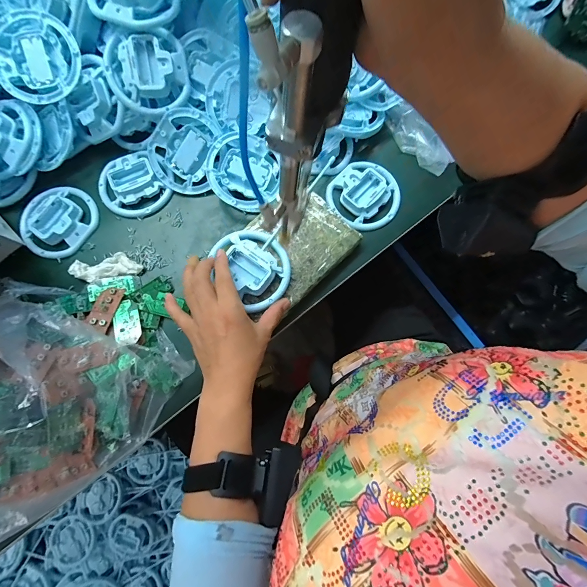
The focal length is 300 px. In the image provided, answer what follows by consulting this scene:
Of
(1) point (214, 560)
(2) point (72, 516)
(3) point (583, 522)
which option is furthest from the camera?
(2) point (72, 516)

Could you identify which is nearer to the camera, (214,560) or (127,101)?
(214,560)

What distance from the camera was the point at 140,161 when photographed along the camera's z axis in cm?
42.7

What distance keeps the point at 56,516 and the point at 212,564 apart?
0.767 metres

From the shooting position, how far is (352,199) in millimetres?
429

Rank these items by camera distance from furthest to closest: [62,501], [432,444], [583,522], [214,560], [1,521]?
1. [62,501]
2. [1,521]
3. [214,560]
4. [432,444]
5. [583,522]

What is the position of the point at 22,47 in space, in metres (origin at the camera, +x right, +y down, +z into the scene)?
(-0.340, -0.308, 0.379)

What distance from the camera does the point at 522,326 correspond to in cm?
89.2

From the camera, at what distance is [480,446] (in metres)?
0.170

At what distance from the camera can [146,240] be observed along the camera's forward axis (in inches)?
16.62

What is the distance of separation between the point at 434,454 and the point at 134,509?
854 mm

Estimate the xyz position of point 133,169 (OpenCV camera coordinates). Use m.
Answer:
(-0.224, -0.173, 0.424)

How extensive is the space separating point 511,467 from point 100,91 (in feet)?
1.825

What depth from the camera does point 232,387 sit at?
0.298m

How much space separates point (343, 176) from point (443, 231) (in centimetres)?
27.7

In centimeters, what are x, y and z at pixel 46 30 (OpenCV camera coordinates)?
(-30.8, -32.8, 37.7)

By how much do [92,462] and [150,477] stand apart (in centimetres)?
46.3

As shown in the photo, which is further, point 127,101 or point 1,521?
point 127,101

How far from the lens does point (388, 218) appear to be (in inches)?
16.83

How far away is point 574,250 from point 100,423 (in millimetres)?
479

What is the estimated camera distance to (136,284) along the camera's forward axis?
0.404 meters

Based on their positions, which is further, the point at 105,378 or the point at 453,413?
the point at 105,378

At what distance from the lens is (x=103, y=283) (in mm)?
394
